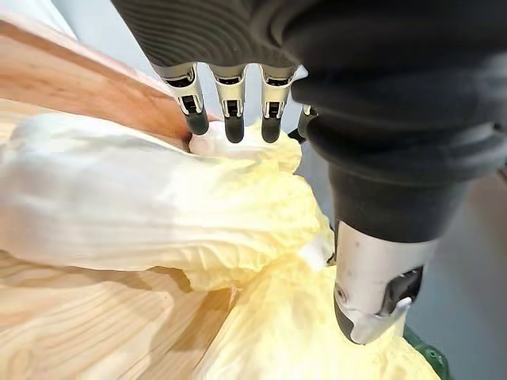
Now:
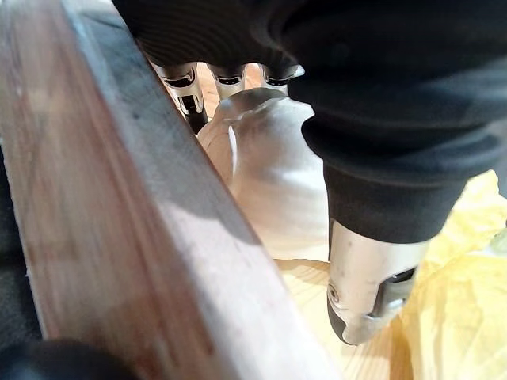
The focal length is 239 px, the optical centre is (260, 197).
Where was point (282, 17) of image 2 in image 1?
on the gripper
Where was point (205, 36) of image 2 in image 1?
on the gripper
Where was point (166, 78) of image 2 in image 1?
on the gripper
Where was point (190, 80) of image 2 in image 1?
on the gripper
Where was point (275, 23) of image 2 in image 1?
on the gripper
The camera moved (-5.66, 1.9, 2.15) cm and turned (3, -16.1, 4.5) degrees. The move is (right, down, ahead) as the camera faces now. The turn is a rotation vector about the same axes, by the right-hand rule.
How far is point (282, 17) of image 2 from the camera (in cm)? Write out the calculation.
Same point in image 1: it moves with the camera, so can't triangulate
Estimated depth ≈ 5.2 cm
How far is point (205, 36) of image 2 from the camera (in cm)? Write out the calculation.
Same point in image 1: it moves with the camera, so can't triangulate
Estimated depth ≈ 7.7 cm
